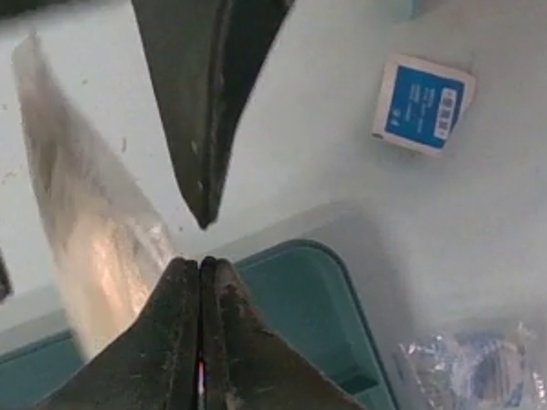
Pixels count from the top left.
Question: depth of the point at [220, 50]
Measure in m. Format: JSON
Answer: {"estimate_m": 0.152}

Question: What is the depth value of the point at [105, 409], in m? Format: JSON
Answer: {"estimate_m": 0.079}

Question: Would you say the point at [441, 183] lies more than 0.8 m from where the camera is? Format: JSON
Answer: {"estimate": false}

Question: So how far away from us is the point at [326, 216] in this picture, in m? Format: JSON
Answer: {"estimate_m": 0.398}

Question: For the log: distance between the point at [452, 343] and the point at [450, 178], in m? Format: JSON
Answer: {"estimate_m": 0.083}

